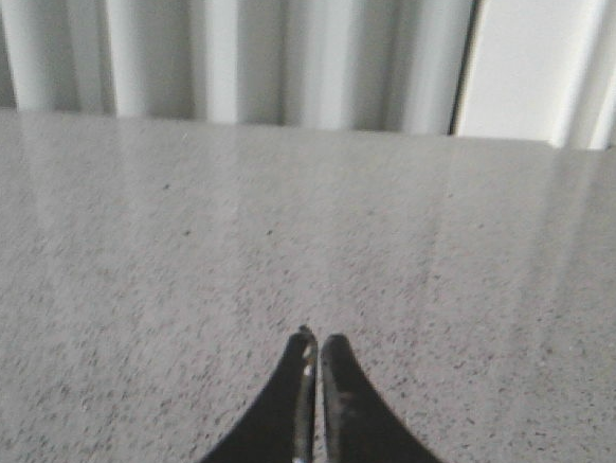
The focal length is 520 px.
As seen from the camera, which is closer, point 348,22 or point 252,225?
point 252,225

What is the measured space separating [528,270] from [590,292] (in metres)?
0.039

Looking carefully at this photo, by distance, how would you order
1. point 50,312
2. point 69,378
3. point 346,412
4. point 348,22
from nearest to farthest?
point 346,412, point 69,378, point 50,312, point 348,22

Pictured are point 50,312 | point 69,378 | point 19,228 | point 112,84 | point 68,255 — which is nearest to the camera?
point 69,378

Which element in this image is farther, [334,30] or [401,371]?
[334,30]

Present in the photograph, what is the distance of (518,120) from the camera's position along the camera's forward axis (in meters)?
0.627

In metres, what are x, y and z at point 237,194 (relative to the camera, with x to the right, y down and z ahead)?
(-0.061, -0.032, 0.449)

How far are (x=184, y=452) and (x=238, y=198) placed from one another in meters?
0.259

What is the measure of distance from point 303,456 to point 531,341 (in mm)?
248

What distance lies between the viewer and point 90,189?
44.6 cm

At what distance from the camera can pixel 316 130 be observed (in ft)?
2.104

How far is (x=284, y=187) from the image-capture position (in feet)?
1.547

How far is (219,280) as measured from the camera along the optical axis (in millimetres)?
327

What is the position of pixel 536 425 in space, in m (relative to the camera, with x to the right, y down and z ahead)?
(0.101, 0.086, 0.230)

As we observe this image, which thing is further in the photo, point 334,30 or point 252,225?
point 334,30

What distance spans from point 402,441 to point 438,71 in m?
0.604

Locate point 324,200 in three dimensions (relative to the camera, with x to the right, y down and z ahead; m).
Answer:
(0.014, -0.027, 0.446)

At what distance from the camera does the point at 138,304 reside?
30.0 cm

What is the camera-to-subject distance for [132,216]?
15.80 inches

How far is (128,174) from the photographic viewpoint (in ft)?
1.575

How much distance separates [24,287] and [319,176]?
0.891ft

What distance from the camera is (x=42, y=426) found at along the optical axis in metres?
0.221

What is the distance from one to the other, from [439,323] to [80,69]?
556 millimetres
